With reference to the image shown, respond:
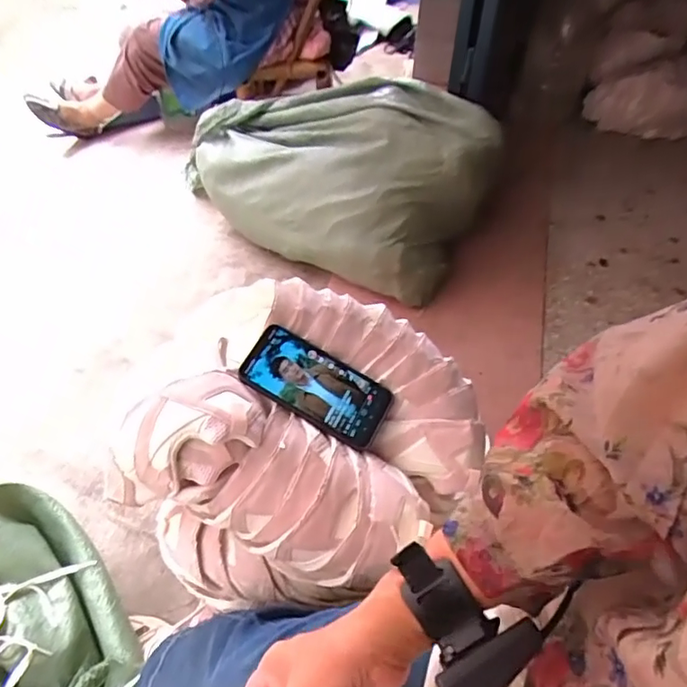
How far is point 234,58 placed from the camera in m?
1.564

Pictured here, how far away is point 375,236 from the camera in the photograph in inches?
44.97

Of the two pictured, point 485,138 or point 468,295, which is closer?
point 485,138

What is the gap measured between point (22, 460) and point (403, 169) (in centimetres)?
96.0

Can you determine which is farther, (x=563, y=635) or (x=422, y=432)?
(x=422, y=432)

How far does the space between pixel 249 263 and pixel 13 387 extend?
2.032 feet

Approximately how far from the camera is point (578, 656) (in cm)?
33.4

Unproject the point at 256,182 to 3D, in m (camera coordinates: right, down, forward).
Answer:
(-0.201, -0.374, 1.235)

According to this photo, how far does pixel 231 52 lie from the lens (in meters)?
1.541

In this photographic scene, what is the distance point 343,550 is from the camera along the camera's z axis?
516 mm

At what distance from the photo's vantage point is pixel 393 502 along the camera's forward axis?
54.0 centimetres

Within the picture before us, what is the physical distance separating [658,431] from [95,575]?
71.6 centimetres

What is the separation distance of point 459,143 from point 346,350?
0.698 metres

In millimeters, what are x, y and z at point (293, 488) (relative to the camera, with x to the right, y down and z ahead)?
(-48, 140, 512)

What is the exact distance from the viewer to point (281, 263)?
1381mm

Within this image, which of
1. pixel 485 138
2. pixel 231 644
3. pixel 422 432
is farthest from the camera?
pixel 485 138

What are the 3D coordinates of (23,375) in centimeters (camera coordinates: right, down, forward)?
(-72.7, 7.3, 121.1)

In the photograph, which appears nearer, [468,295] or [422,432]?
[422,432]

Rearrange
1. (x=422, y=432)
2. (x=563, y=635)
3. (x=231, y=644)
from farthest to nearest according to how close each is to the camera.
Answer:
(x=422, y=432), (x=231, y=644), (x=563, y=635)

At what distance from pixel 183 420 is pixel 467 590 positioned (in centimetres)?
30.8

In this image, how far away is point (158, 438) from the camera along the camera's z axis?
51.7 cm

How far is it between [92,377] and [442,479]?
33.60 inches

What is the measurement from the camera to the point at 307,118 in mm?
1262
